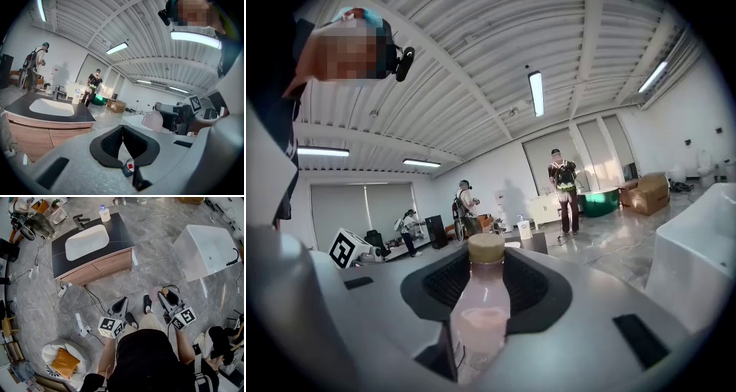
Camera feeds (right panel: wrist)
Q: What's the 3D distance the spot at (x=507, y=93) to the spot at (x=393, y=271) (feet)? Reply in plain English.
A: Around 15.1 feet.
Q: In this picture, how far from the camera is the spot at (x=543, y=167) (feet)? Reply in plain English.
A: About 10.8 feet from the camera.
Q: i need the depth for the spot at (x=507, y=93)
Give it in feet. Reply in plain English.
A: The camera is 5.6 feet from the spot at (x=507, y=93).
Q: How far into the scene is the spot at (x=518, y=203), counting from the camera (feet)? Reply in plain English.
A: The camera is 11.7 feet from the spot at (x=518, y=203).
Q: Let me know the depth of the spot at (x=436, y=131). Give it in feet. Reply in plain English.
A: I'd say 7.4 feet.
